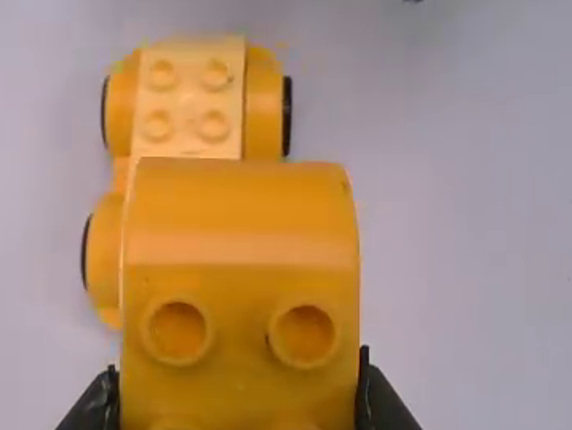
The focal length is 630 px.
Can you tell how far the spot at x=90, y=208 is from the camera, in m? In camera coordinates, the spot at x=90, y=208 has a depth of 0.208 m.
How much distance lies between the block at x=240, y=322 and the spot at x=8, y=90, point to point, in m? Measured in 3D, the distance from the block at x=240, y=322 to the spot at x=8, y=90 is 0.179 m.
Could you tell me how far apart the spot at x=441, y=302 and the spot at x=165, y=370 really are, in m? The segment joining the spot at x=441, y=302 and the spot at x=165, y=370 has a length of 0.140 m.
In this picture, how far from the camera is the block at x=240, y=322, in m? The distance from the camera to the block at x=240, y=322 is 0.082 m.
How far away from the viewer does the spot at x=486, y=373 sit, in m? Relative to the camera, the spot at x=486, y=373 sits at a depth of 0.199 m.
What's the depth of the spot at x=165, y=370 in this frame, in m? The camera sees the spot at x=165, y=370 at a depth of 0.080 m.
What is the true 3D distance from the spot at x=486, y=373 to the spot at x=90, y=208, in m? Straight-line distance, the spot at x=486, y=373 to the spot at x=90, y=208: 0.137 m.
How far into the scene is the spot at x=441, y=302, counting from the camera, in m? Relative to the camera, the spot at x=441, y=302 sits at a depth of 0.205 m.
